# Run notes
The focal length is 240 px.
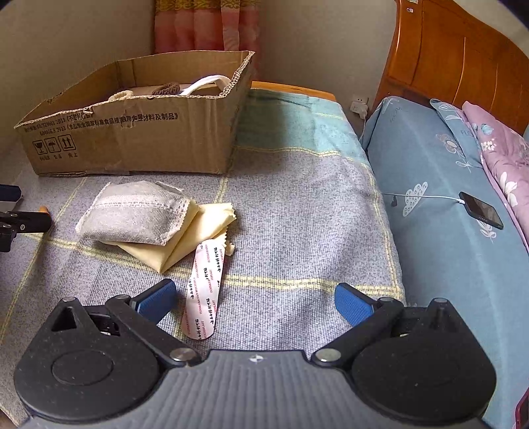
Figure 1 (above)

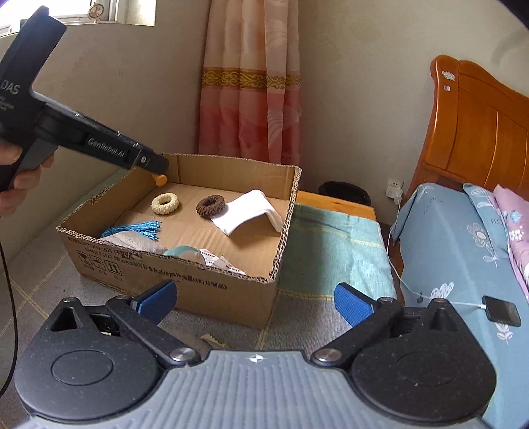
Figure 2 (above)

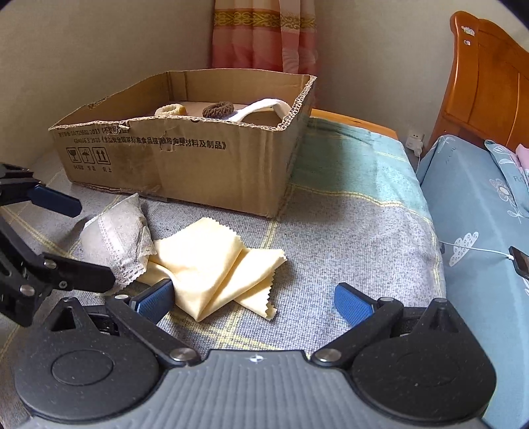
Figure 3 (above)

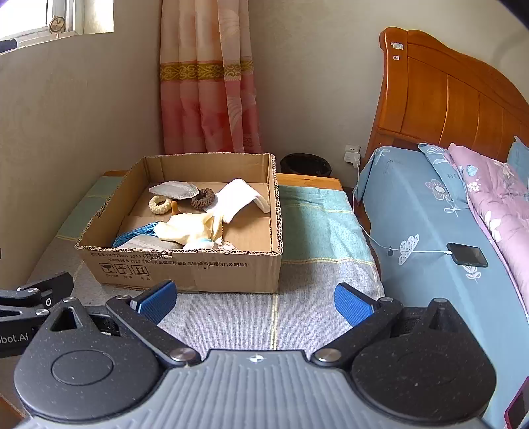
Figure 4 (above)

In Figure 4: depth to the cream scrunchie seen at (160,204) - 40.9 centimeters
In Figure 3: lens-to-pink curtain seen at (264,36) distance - 61.7 centimeters
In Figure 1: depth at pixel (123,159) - 20.3 centimeters
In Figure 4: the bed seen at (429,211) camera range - 66.2 centimeters
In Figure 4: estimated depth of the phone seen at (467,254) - 51.0 centimeters
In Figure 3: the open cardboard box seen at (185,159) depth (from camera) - 17.2 centimeters
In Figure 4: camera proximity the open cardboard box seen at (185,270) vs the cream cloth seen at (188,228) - The open cardboard box
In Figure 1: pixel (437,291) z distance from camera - 43.6 centimeters
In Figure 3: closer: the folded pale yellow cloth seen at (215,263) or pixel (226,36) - The folded pale yellow cloth seen at (215,263)
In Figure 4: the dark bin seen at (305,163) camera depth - 127.7 centimeters
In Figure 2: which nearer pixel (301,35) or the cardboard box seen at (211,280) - The cardboard box seen at (211,280)
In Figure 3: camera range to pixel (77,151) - 19.3 centimeters
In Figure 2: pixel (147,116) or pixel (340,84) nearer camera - Pixel (147,116)
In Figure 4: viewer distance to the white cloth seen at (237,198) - 38.7 centimeters
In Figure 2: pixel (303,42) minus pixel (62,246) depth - 58.7 centimeters
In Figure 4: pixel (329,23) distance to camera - 83.1 centimeters
